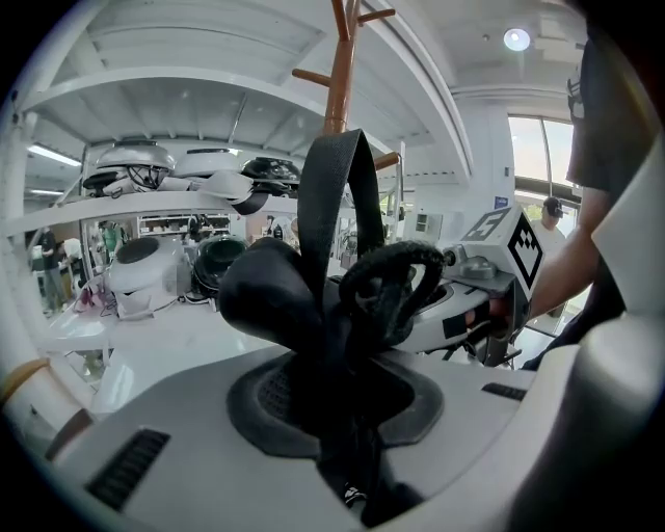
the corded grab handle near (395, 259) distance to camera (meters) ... 0.07
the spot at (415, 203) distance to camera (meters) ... 3.93
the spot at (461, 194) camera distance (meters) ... 3.18
